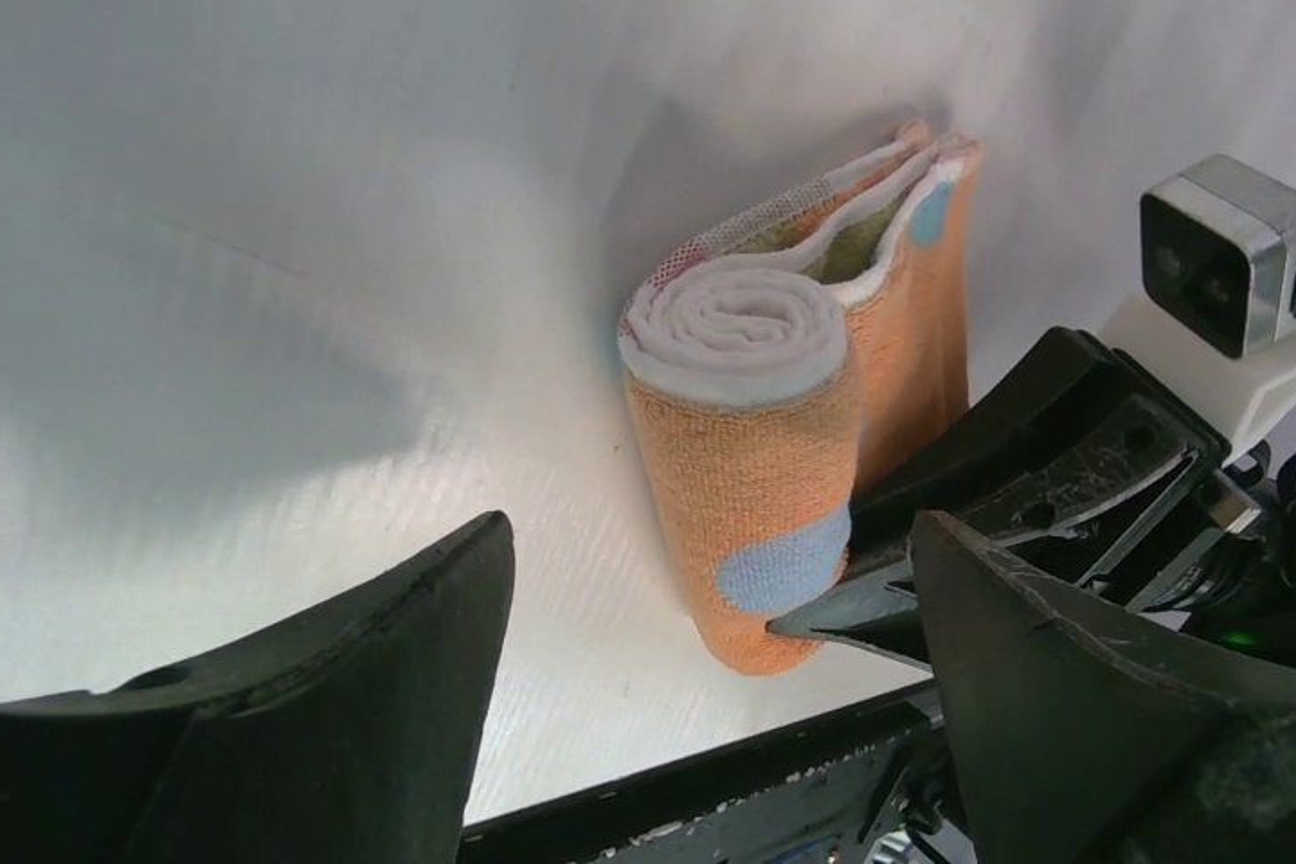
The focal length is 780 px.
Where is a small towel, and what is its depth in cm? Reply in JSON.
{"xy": [792, 324], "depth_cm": 16.4}
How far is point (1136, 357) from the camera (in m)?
0.238
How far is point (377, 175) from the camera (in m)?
0.128
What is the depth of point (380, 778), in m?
0.090
